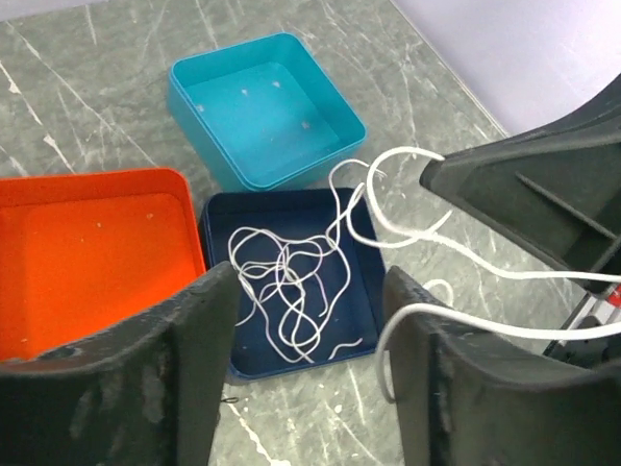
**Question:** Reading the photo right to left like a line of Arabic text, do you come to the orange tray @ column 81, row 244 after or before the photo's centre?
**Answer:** after

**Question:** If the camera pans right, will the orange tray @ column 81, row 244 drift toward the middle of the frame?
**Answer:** no

